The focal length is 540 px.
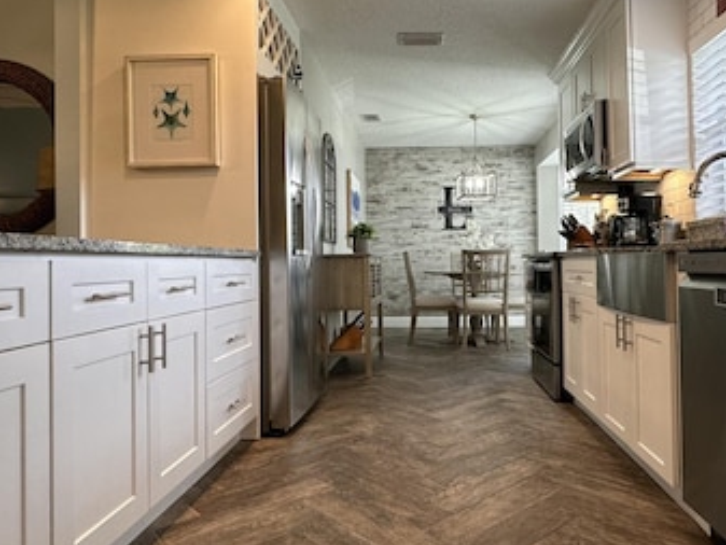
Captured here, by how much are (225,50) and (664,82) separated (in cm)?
238

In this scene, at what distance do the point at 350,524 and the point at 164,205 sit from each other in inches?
75.3

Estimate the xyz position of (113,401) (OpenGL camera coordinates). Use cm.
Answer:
(-63, -33, -150)

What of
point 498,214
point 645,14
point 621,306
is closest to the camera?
point 621,306

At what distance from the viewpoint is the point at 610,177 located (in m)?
3.19

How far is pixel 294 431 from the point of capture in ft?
9.22

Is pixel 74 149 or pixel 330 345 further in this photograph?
pixel 330 345

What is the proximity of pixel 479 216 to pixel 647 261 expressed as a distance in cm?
554

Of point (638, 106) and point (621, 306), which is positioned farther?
point (638, 106)

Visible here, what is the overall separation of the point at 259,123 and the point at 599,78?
6.88ft

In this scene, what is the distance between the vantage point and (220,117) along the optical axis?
2825 millimetres

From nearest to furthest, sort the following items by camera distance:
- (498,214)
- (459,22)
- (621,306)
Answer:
(621,306)
(459,22)
(498,214)

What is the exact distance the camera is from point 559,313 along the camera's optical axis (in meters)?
3.12

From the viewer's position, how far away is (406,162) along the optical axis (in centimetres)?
749

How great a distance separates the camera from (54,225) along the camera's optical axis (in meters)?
3.21

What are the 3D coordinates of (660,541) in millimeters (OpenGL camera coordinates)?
(890, -795, -1529)

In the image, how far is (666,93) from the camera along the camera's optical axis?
277 centimetres

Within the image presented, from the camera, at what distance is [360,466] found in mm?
2264

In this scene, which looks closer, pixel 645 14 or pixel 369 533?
pixel 369 533

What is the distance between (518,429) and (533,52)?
2.87m

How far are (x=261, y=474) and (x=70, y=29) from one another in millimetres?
2483

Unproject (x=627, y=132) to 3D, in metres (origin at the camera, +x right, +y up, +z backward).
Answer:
(1.50, 0.79, -2.82)

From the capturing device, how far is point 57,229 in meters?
3.08
